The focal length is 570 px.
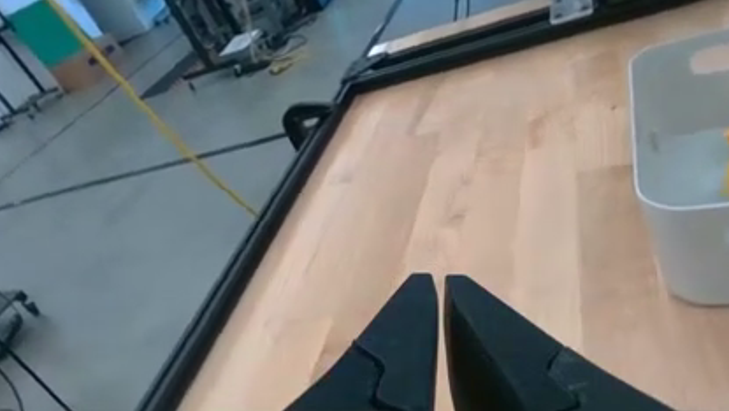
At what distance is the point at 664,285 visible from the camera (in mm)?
337

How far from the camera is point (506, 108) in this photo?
23.40 inches

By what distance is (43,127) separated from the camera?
5143 mm

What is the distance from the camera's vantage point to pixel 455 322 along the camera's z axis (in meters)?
0.09

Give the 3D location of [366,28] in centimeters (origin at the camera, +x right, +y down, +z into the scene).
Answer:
(1.6, -120.6, 388.9)

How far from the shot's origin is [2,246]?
11.163 feet

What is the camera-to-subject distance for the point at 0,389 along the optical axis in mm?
2172

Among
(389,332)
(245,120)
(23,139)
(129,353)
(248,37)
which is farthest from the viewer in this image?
(23,139)

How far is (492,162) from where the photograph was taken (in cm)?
52.4

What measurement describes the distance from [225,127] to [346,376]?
11.685 ft

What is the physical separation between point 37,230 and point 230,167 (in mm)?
1325

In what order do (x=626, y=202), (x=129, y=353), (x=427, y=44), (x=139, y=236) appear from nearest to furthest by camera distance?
(x=626, y=202)
(x=427, y=44)
(x=129, y=353)
(x=139, y=236)

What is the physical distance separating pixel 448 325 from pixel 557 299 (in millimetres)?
294

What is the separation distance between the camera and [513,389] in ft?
0.21

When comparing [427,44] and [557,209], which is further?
[427,44]

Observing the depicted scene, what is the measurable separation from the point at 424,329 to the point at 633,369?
273 mm

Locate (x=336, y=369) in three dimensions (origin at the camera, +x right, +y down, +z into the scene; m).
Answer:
(-0.003, 0.020, 0.069)

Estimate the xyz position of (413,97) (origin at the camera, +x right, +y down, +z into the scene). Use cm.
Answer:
(6.3, -13.6, 71.5)

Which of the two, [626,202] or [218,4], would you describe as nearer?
[626,202]

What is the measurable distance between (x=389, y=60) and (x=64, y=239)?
284.8 centimetres

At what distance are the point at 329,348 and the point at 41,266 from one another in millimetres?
2998

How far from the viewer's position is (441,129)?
61.5 cm

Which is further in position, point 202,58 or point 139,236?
point 202,58
